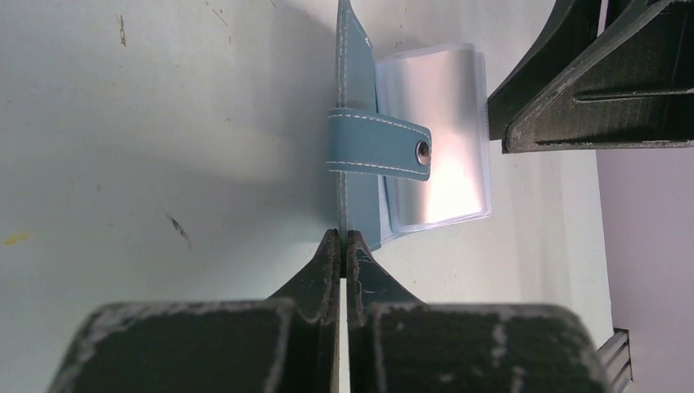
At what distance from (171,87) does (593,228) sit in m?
0.56

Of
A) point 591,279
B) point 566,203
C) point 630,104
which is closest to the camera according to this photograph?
point 630,104

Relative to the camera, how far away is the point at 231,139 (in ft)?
0.48

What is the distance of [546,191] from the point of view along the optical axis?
1.254ft

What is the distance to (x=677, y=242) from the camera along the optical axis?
0.53m

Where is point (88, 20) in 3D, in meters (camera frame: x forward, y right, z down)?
(0.115, -0.086, -0.059)

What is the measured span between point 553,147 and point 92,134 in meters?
0.19

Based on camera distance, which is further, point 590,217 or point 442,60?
point 590,217

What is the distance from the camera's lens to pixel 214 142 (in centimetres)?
14.0

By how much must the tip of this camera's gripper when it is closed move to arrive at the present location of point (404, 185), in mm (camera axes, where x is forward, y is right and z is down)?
(40, 32, -24)

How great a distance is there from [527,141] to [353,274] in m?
0.12

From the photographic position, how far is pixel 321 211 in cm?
17.3

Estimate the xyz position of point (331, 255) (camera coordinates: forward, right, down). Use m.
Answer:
(0.114, -0.005, 0.018)

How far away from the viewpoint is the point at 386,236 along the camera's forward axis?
0.621 feet

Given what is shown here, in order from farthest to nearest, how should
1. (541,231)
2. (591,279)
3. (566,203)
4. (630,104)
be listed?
1. (591,279)
2. (566,203)
3. (541,231)
4. (630,104)

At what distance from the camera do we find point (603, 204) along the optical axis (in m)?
0.59

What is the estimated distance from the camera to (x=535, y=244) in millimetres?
348

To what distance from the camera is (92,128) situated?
113 mm

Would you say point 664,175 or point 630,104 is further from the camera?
point 664,175

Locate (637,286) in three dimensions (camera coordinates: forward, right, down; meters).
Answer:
(0.558, 0.463, 0.143)

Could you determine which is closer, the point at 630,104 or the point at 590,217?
the point at 630,104

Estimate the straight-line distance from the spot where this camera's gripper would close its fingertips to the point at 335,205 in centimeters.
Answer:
3.3

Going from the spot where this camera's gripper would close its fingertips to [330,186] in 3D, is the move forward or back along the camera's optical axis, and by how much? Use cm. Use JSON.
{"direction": "forward", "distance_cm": 2.9}

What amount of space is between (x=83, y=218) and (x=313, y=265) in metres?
0.07

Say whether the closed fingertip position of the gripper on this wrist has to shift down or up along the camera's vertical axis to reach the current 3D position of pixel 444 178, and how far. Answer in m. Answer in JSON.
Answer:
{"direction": "up", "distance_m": 0.028}

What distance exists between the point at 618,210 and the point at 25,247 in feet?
2.36
